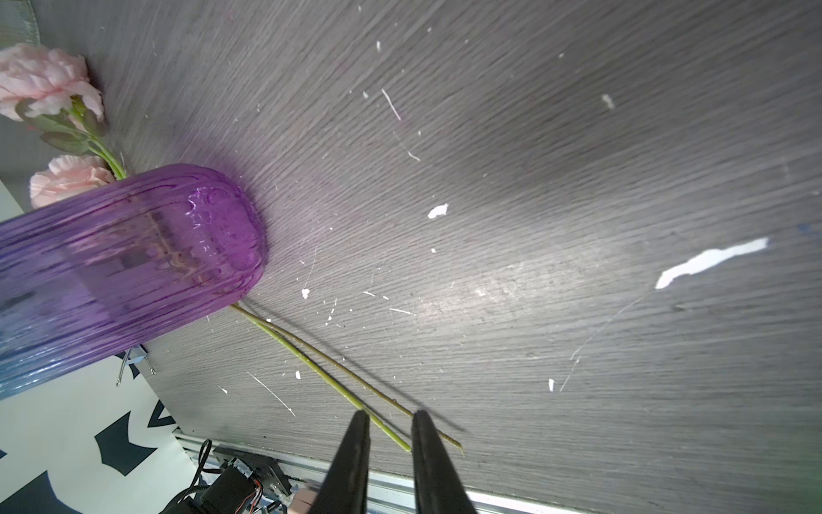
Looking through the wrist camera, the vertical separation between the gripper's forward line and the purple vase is 0.6 cm up.
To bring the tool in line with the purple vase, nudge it left.
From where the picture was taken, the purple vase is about 17.3 cm away.
